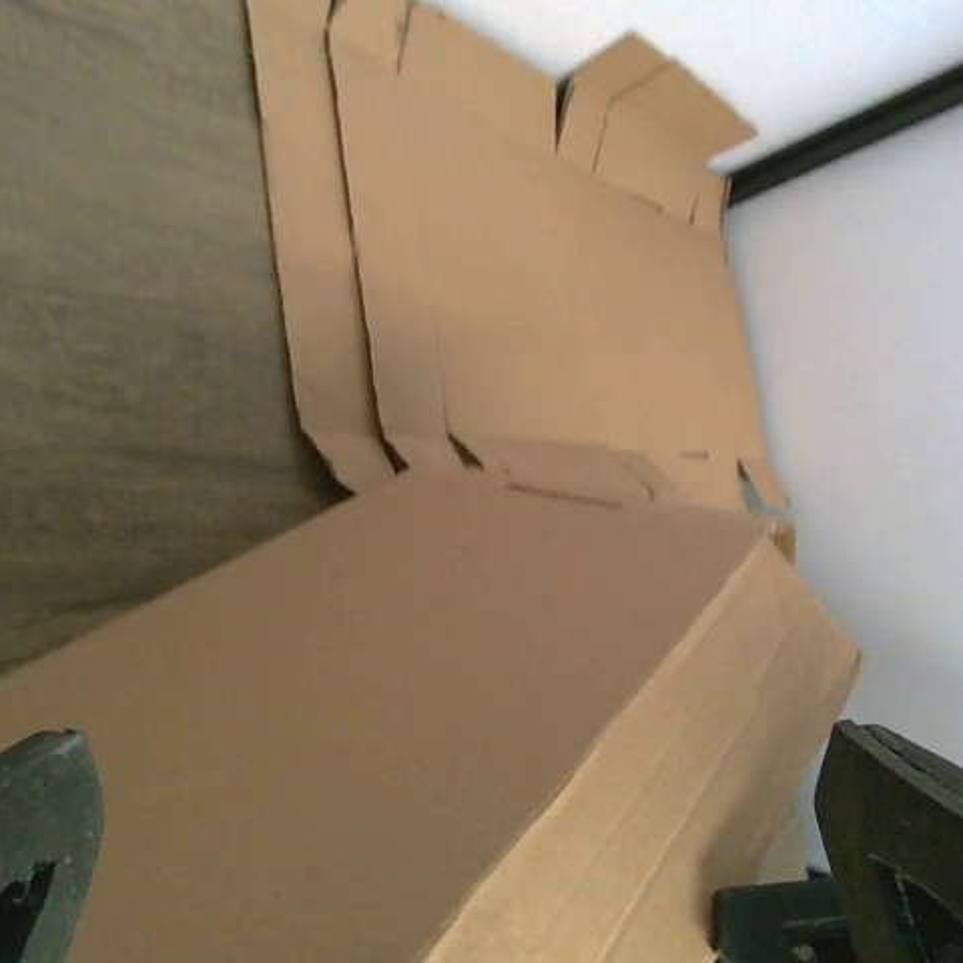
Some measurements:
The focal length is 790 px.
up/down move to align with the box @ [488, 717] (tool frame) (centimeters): 6.2 down
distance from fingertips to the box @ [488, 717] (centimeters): 10.2
